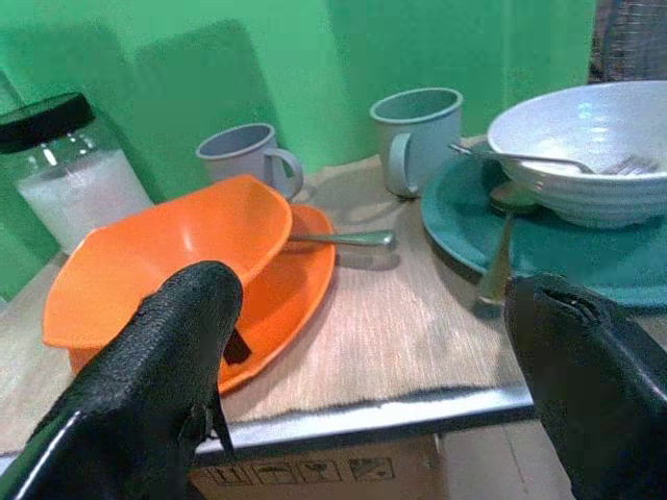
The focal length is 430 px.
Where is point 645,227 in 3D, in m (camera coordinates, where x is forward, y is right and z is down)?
(0.281, 0.205, -0.015)

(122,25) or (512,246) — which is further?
(122,25)

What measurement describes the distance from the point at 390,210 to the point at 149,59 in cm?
29.2

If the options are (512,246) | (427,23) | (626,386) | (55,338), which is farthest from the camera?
(427,23)

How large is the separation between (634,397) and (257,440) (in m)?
0.21

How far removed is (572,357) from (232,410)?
0.22 meters

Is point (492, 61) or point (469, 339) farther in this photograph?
point (492, 61)

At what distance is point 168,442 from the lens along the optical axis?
66 millimetres

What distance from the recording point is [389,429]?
0.22 meters

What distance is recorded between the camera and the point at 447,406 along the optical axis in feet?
0.73

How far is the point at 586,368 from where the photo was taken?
0.233 ft

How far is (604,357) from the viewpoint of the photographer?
0.220 feet

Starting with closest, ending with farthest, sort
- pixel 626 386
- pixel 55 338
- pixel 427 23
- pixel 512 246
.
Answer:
1. pixel 626 386
2. pixel 55 338
3. pixel 512 246
4. pixel 427 23

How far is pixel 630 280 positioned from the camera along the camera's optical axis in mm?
248

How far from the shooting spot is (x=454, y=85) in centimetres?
44.8

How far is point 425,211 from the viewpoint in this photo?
318 mm

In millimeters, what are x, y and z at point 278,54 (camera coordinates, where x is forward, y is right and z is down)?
(431, -59, -199)

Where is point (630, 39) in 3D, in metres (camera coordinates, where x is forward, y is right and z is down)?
(0.607, 0.419, -0.302)

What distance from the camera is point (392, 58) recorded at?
1.419 ft

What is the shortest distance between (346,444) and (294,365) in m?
0.06

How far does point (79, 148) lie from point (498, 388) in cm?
41.8

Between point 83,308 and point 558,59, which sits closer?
point 83,308
